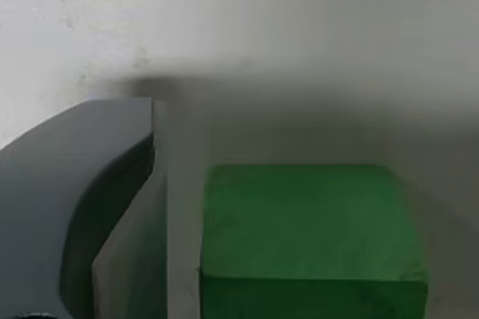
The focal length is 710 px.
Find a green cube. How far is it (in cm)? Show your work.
Pixel: (312, 249)
Opposite edges: (202, 282), (425, 282)
Size in the image = 425 - 202 = 223 px
True size ≈ 3.6 cm
Distance = focal length × true size / size in the image = 710 × 3.6 / 223 = 11.5 cm
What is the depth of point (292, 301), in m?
0.118
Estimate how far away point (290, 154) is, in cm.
14.8
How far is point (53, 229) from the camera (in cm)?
8.6
